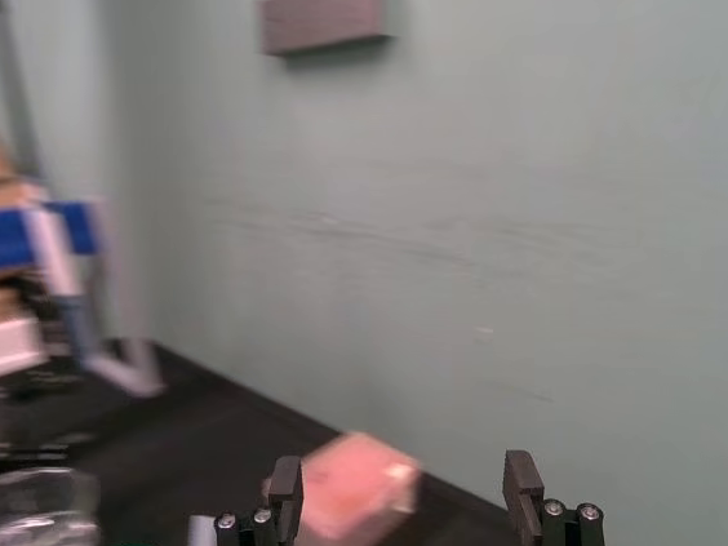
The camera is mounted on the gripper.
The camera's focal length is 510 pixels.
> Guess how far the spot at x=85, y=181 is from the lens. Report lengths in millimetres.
Roughly 1552 millimetres
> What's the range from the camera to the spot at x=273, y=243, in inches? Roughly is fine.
Roughly 42 inches
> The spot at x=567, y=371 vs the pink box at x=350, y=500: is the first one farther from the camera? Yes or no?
Yes
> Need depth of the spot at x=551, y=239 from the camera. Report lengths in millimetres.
Roughly 684 millimetres
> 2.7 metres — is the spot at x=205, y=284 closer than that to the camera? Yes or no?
Yes
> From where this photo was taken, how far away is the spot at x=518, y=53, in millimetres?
Roughly 660 millimetres
